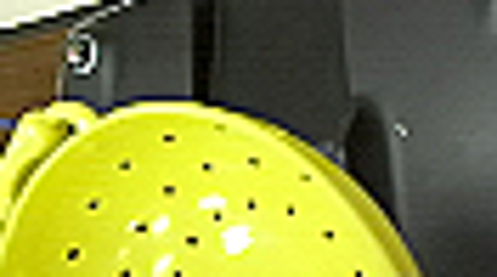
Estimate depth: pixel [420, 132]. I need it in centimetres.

roughly 43 centimetres

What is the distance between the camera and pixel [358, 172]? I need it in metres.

roughly 0.45 metres

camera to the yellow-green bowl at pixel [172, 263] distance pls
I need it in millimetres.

roughly 175 millimetres

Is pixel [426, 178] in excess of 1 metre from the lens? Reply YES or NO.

NO

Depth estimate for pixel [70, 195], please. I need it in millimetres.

roughly 161 millimetres

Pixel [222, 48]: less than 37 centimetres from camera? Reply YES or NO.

NO

